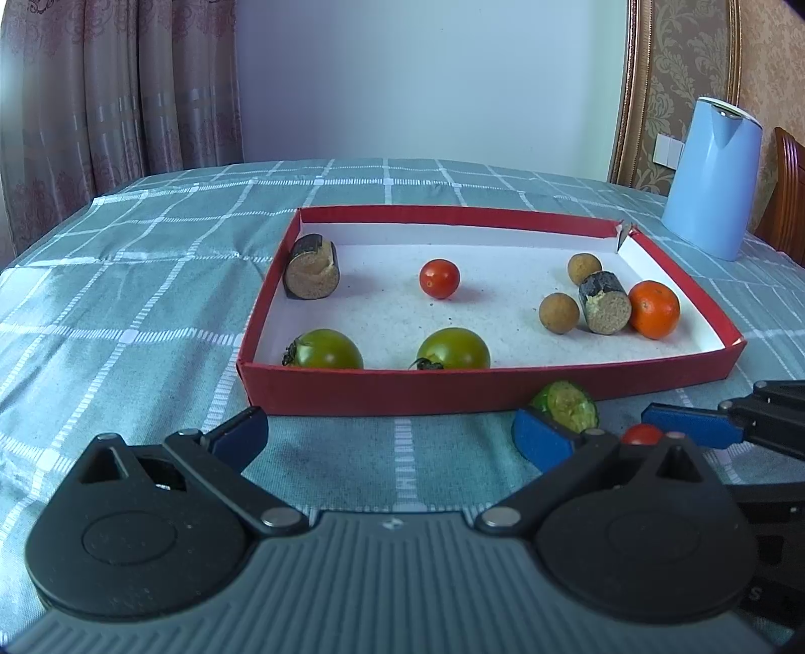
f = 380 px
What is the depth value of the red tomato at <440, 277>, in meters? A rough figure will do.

0.24 meters.

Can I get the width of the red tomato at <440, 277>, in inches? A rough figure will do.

1 inch.

